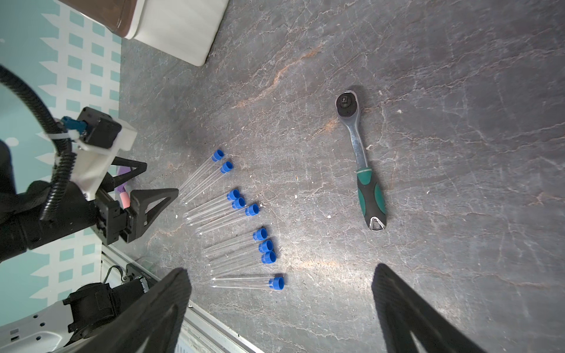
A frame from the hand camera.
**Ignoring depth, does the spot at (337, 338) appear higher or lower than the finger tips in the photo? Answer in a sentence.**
In the photo, the spot at (337, 338) appears lower than the finger tips.

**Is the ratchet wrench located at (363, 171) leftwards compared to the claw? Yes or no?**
no

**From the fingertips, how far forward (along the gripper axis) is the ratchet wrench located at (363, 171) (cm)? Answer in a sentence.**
The remaining forward travel before the fingers are even with the ratchet wrench located at (363, 171) is 13.8 centimeters.

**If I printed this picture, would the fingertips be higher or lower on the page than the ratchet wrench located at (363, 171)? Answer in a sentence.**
In the picture, the fingertips appear lower than the ratchet wrench located at (363, 171).

